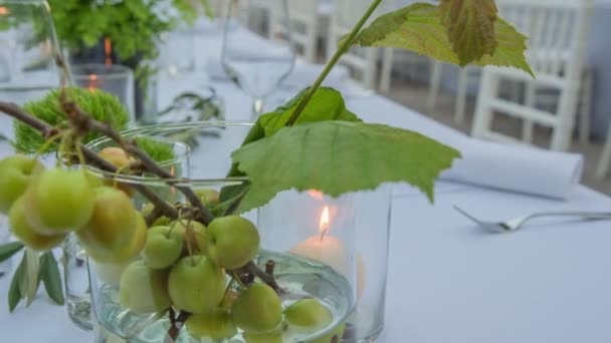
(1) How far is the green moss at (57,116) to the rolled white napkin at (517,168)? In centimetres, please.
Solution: It comes to 52.6 centimetres.
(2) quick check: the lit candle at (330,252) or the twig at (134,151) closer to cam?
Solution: The twig, by the look of it.
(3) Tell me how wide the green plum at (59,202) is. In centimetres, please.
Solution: About 3.0 centimetres across.
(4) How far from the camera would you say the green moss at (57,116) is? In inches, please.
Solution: Maybe 26.4 inches.
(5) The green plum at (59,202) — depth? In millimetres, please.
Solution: Its depth is about 443 millimetres.
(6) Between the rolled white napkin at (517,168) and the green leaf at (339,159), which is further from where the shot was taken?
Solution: Probably the rolled white napkin.
